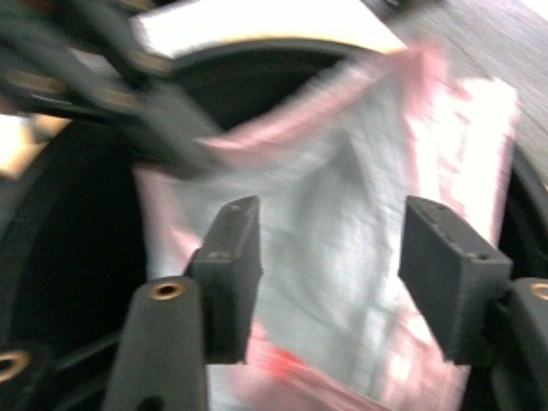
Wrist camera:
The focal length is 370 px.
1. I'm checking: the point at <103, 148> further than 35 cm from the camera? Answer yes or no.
no
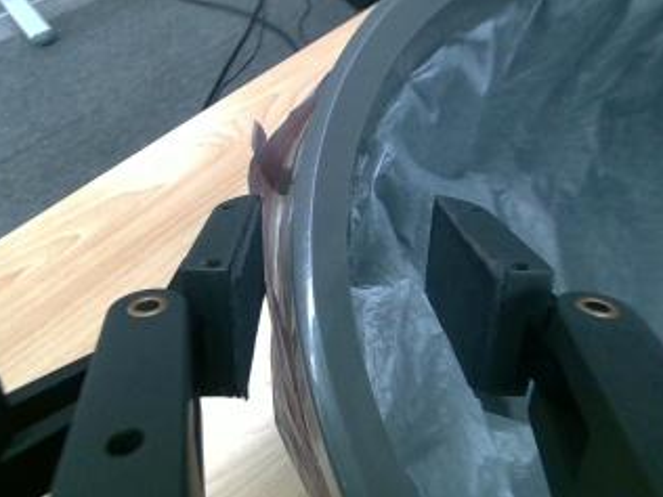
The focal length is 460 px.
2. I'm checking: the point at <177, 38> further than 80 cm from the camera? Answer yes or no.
yes
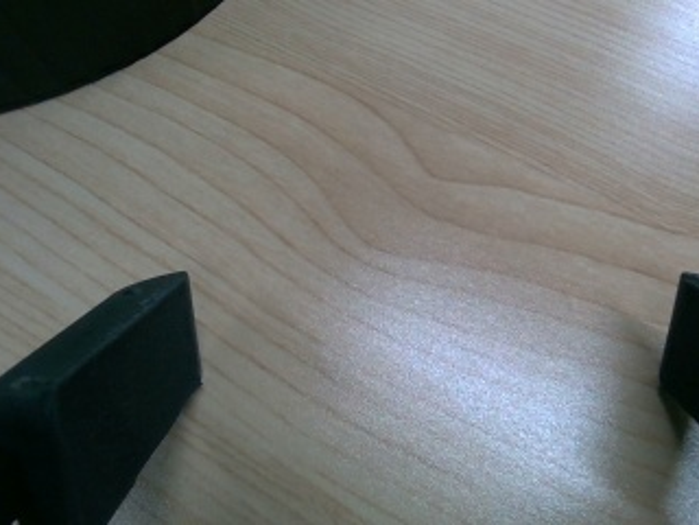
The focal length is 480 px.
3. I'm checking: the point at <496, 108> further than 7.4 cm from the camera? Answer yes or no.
yes
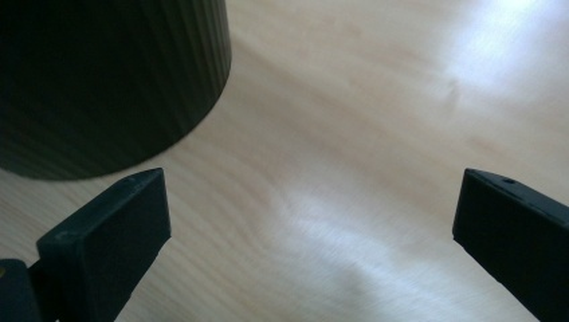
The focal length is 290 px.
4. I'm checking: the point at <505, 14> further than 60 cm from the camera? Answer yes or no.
no
